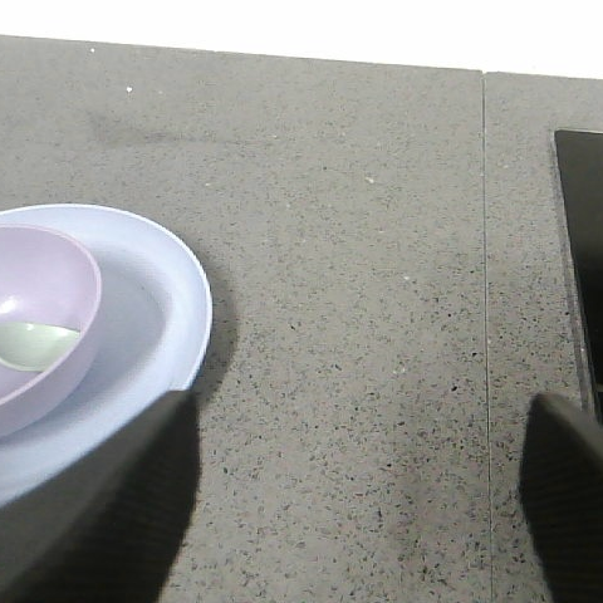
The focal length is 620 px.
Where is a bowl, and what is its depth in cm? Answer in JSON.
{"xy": [28, 273], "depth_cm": 38.7}
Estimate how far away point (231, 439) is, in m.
0.341
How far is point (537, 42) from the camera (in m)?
0.621
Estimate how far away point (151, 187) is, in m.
0.496
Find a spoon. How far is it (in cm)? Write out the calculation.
Location: (24, 346)
Edges: (18, 370), (22, 322)
Apparent size = √((22 - 18)² + (370 - 322)²) = 48 px
Actual size ≈ 2.8 cm
Depth = focal length × actual size / apparent size = 620 × 2.8 / 48 = 36.2 cm
